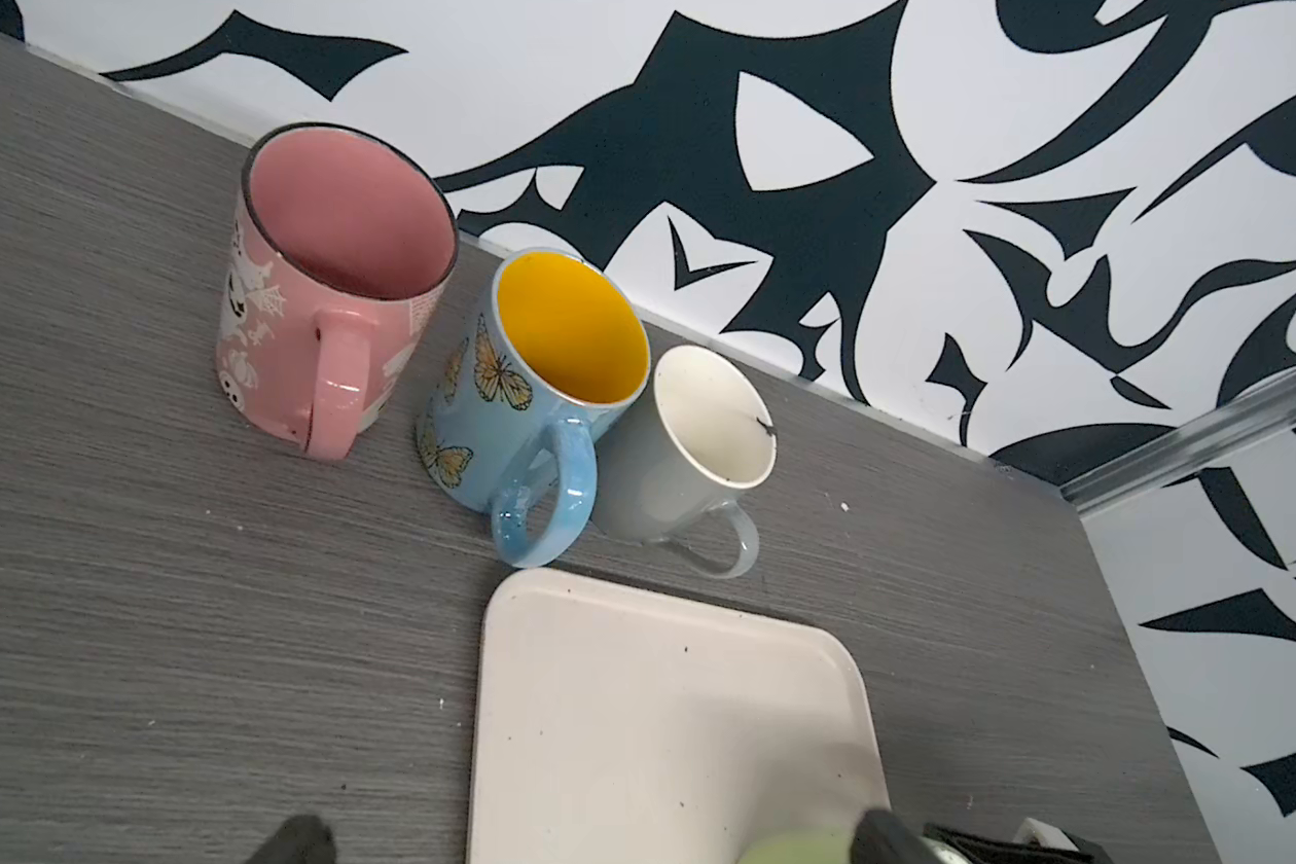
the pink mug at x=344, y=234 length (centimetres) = 13.4
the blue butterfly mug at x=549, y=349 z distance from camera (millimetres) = 365
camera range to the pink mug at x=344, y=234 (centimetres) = 32.7
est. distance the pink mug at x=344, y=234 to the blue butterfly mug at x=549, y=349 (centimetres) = 11.3
